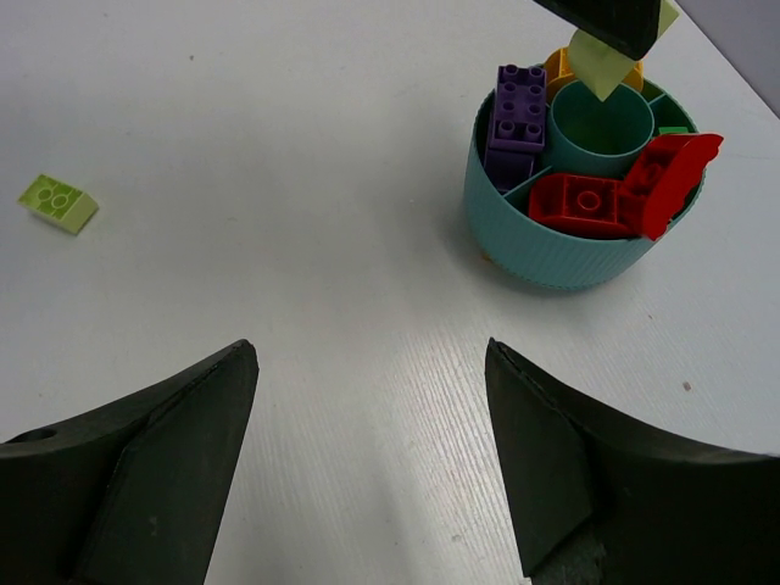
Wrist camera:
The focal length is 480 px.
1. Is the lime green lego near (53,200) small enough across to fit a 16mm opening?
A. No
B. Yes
A
